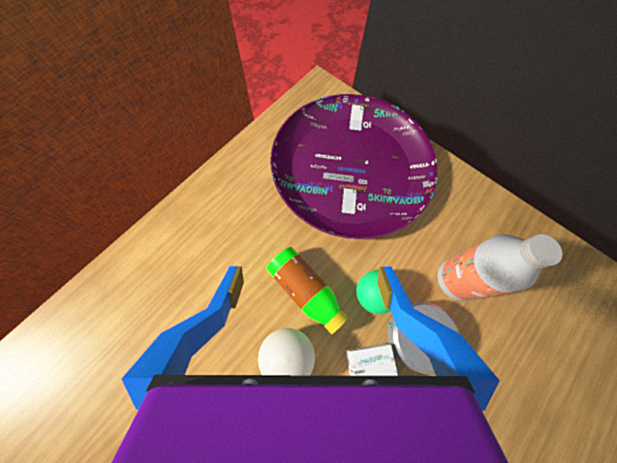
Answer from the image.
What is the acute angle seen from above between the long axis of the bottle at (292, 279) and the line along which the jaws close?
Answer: Roughly 48 deg
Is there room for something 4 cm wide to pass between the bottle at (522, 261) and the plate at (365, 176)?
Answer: Yes
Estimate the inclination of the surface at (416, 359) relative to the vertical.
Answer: Roughly 89 deg
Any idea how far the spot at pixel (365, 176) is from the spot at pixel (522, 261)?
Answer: Roughly 25 cm
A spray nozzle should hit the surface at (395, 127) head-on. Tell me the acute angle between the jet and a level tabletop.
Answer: Roughly 60 deg
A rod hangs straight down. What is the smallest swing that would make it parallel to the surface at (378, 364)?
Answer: Roughly 90 deg
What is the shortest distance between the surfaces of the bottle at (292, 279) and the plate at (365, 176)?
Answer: Roughly 4 cm
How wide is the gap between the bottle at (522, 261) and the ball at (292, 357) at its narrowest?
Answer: Roughly 20 cm
